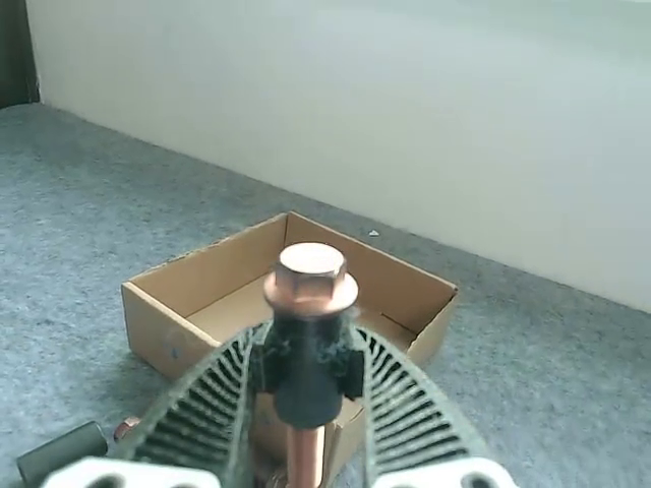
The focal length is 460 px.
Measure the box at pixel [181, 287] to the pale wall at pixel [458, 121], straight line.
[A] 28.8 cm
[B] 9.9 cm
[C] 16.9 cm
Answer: A
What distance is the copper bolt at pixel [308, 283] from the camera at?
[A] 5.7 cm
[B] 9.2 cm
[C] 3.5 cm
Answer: B
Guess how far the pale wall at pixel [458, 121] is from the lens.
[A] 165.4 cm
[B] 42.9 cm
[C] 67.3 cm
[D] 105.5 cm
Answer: B
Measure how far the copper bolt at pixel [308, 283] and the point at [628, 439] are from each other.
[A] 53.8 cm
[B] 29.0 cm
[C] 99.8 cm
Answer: B
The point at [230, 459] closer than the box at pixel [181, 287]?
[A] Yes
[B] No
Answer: A
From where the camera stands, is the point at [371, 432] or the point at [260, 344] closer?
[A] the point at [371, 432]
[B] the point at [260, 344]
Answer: A
